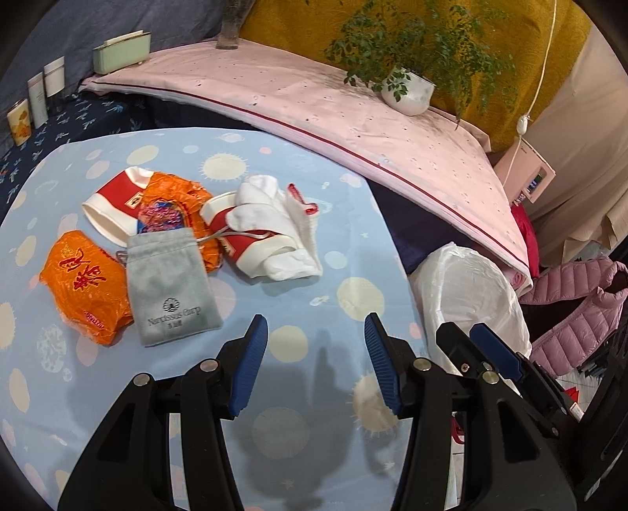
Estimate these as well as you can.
- further back: the spot at pixel (435, 72) or the spot at pixel (160, 230): The spot at pixel (435, 72).
- range the spot at pixel (301, 315) to the spot at pixel (343, 98): 0.549 m.
- viewer distance to the spot at pixel (227, 133): 0.355 m.
- range to the spot at pixel (301, 315): 0.220 m.
- the spot at pixel (343, 98) distance from viewpoint: 0.518 m.
- closer one (the spot at pixel (232, 211), the spot at pixel (521, 238)): The spot at pixel (232, 211).
- distance between the spot at pixel (232, 211) and the spot at pixel (160, 230): 0.080 m.
